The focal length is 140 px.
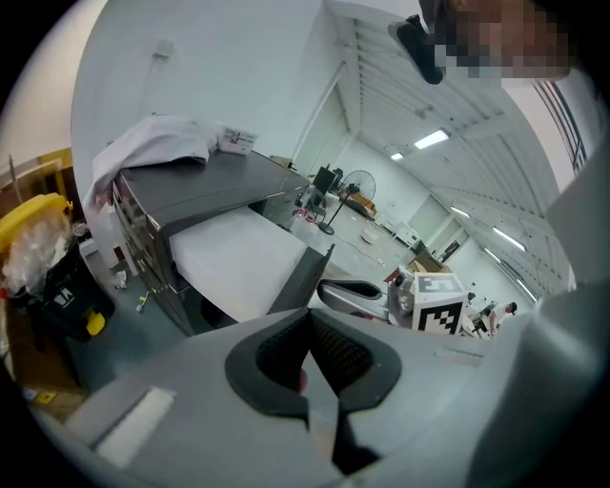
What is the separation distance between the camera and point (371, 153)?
447.7cm

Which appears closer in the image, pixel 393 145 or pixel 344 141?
pixel 393 145

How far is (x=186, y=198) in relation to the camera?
0.166 meters

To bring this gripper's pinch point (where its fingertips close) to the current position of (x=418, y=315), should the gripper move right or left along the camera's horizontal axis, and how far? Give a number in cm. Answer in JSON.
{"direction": "right", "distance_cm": 11.4}

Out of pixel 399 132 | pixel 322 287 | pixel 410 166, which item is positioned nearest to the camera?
pixel 322 287

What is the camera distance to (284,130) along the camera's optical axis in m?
1.402

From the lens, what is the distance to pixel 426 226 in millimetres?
4720

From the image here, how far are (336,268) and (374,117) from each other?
149.21 inches

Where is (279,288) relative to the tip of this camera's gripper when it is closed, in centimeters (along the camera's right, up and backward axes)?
(-4.7, -1.4, -8.7)

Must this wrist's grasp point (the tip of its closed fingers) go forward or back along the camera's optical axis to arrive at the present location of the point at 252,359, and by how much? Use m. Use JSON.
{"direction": "back", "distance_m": 0.063}

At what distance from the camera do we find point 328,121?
2467 millimetres

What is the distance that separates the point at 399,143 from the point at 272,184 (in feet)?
15.515

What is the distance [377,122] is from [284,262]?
4.495 meters

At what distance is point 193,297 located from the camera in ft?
0.738

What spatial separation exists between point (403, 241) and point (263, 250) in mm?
6448

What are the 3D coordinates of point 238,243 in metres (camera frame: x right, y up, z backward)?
(-0.108, -0.004, -0.215)

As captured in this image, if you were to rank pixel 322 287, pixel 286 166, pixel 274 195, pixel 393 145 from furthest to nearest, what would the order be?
pixel 393 145
pixel 286 166
pixel 274 195
pixel 322 287

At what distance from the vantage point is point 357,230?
3.979 meters

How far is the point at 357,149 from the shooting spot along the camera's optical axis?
453.4cm

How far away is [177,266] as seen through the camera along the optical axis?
6.71 inches

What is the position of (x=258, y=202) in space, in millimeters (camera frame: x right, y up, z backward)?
(-101, 81, -290)

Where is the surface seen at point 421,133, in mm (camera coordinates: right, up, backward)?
(2416, 2257, -2116)

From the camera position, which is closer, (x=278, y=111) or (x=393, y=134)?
(x=278, y=111)

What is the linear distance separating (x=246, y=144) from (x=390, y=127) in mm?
4101

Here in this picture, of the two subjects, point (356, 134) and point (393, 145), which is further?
point (356, 134)

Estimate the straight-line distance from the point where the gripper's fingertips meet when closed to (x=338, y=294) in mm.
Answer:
86

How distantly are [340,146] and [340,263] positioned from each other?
14.160 feet
